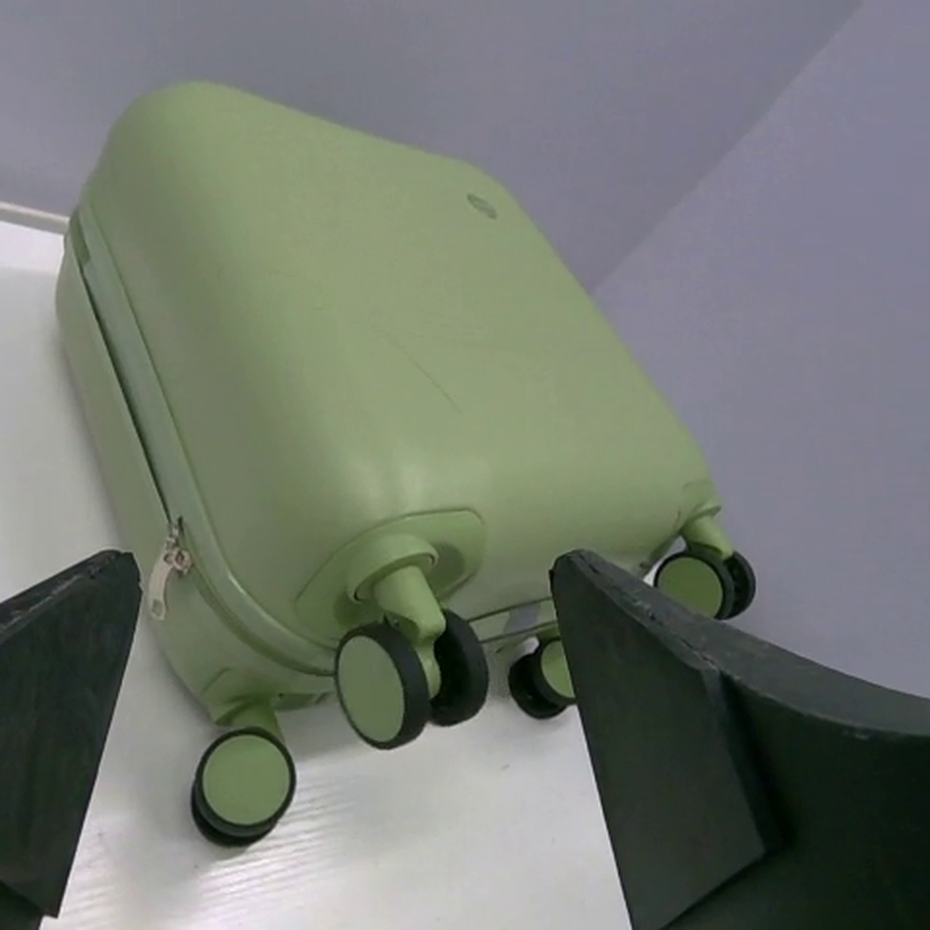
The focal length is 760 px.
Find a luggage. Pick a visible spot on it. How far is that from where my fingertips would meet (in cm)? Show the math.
Where the fingertips would meet: at (345, 558), depth ≈ 14.9 cm
Luggage: at (334, 330), depth ≈ 38.2 cm
Forward = object depth − fingertip depth = 38.2 − 14.9 = 23.3 cm
Right of the fingertips ≈ -1.5 cm
Down from the fingertips ≈ -9.0 cm
Total distance = √(forward² + right² + down²) = √(23.3² + (-1.5)² + (-9.0)²) = 25.0 cm
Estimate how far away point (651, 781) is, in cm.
10.0
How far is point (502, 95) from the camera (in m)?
0.760
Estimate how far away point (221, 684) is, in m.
0.429
